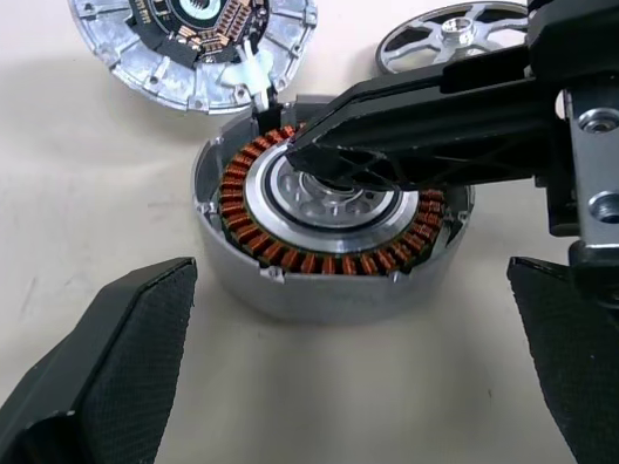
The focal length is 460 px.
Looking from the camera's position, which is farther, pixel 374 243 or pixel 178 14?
pixel 178 14

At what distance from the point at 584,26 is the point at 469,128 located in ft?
0.09

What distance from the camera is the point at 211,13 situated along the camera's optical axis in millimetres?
172

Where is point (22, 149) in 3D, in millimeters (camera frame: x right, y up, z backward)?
(-115, 33, -186)

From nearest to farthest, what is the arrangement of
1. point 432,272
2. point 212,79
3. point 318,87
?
point 432,272 < point 212,79 < point 318,87

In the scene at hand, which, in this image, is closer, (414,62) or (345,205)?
(345,205)

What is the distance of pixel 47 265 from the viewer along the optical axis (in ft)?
0.50

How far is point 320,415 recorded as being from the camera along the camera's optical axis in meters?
0.12

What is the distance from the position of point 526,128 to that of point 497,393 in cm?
7.1

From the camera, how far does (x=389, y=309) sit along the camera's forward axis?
0.14 meters

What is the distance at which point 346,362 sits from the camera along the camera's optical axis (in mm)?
134

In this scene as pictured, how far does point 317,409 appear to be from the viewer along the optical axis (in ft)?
0.41

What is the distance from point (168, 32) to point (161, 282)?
11.9 centimetres

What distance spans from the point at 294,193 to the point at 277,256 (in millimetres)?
23

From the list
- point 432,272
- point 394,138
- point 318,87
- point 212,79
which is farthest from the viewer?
point 318,87

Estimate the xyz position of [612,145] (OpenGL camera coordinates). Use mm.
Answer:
(49, 14, -74)

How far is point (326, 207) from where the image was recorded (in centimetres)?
14.3

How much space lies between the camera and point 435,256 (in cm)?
12.8

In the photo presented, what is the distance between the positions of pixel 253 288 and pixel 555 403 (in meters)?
0.08

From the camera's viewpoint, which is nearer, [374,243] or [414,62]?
[374,243]

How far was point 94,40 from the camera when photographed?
15.2cm

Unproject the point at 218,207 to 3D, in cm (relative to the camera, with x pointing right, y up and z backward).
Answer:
(-2.9, 0.8, -14.7)

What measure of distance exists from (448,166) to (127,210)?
116 millimetres
